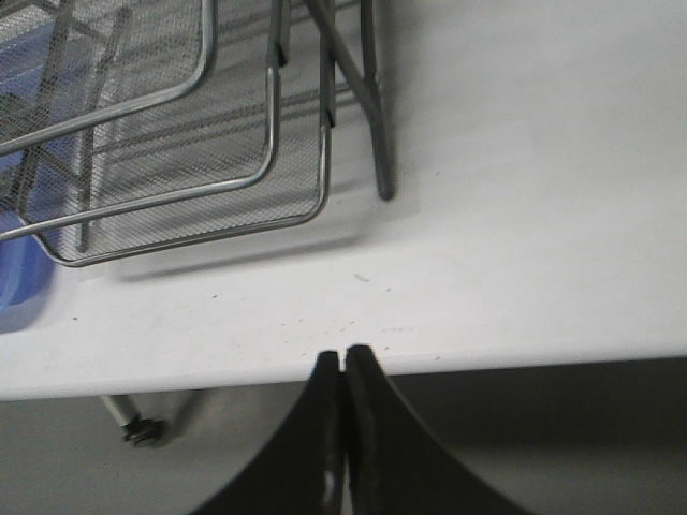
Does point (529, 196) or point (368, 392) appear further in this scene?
point (529, 196)

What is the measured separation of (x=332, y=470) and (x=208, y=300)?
34.2cm

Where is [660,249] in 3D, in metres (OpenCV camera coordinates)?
(0.170, 0.002, 0.283)

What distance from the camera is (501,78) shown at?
0.357 m

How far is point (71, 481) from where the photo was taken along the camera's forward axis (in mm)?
1337

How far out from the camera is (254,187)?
40.8 cm

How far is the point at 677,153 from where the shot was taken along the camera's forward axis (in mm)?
296

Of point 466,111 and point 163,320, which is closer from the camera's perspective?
point 466,111

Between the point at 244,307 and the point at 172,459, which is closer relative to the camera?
the point at 244,307

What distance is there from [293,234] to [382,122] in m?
0.102

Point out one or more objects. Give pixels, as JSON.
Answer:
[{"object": "rack", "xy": [184, 182]}]

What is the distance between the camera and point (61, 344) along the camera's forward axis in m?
0.449

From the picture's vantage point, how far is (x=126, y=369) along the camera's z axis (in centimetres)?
41.0

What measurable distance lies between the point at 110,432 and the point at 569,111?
4.438ft

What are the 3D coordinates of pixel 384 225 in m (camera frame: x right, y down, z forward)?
(0.030, -0.013, 0.357)

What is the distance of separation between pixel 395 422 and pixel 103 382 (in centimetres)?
39.5

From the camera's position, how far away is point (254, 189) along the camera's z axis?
408 mm

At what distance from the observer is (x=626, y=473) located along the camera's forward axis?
846mm
